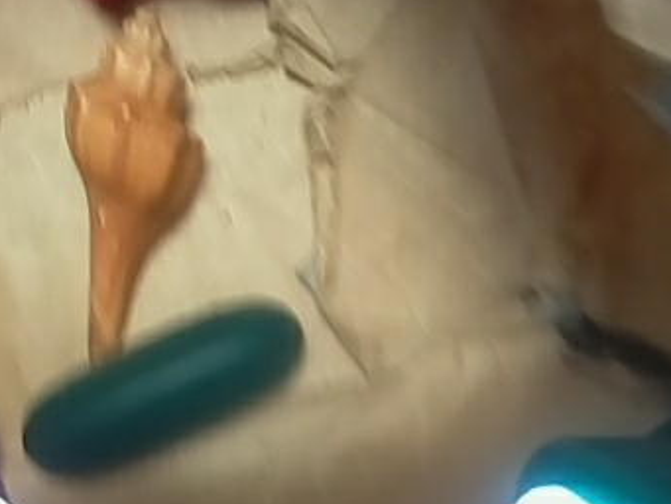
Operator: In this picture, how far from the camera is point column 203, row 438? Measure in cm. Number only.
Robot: 16.5
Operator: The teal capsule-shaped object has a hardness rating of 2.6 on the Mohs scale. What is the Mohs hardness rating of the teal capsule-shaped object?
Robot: Its Mohs hardness rating is 2.6.
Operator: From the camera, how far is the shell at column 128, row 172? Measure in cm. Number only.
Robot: 14.6
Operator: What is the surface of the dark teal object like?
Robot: It is smooth and plain, with a soft sheen along it.
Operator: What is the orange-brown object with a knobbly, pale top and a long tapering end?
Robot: A seashell
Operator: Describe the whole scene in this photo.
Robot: An orange-brown seashell and a smooth, dark teal capsule-shaped object lie close together on a pale surface marked with irregular lines. The right side is blurry and brownish, with a dark shape and a bright bluish-white glow in the lower corner.
